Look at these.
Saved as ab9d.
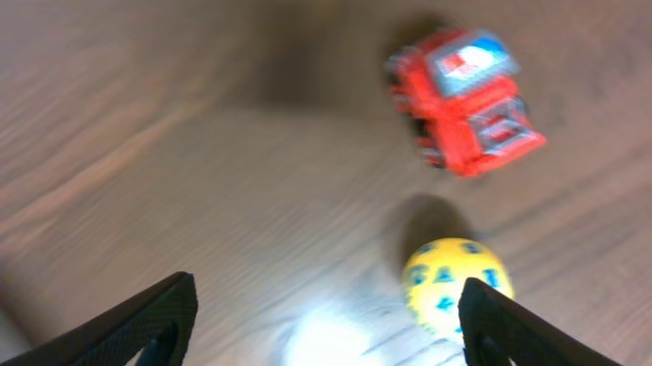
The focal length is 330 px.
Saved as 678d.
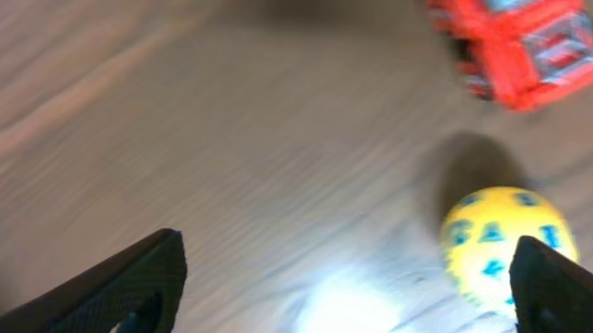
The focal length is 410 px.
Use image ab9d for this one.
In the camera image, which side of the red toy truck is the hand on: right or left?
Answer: left
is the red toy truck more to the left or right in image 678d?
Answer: right
